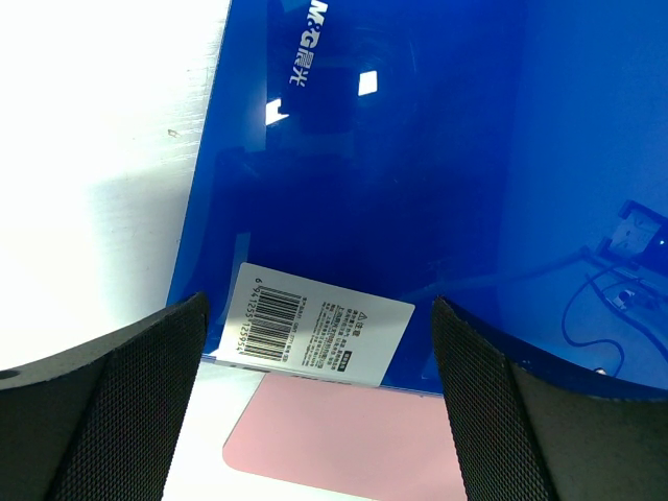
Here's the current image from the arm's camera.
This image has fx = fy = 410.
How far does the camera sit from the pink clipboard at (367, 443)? 21.3 centimetres.
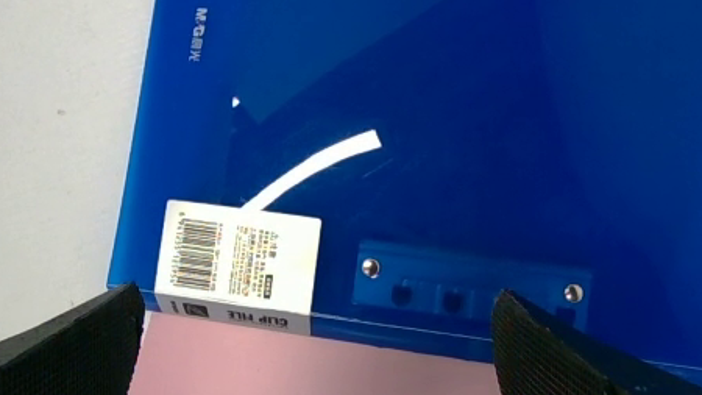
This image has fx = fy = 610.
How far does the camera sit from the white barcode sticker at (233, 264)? 26.8 centimetres.
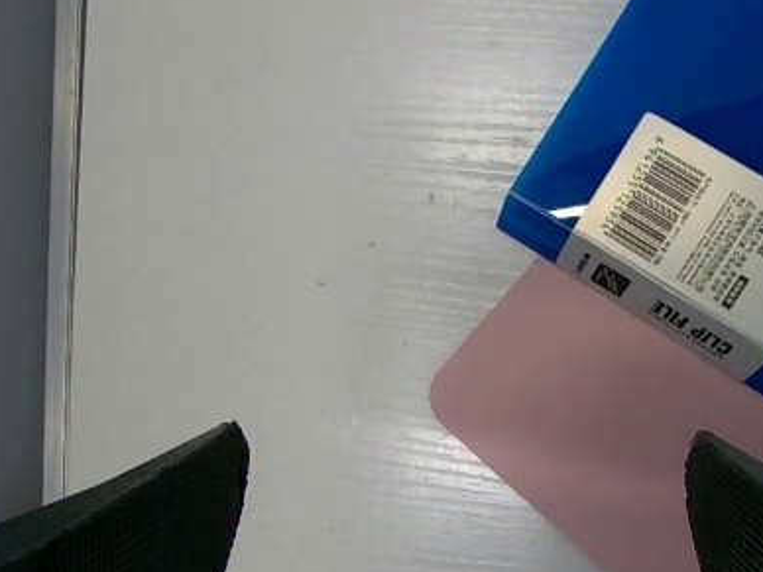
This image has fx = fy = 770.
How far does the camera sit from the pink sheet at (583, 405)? 25.2 centimetres.
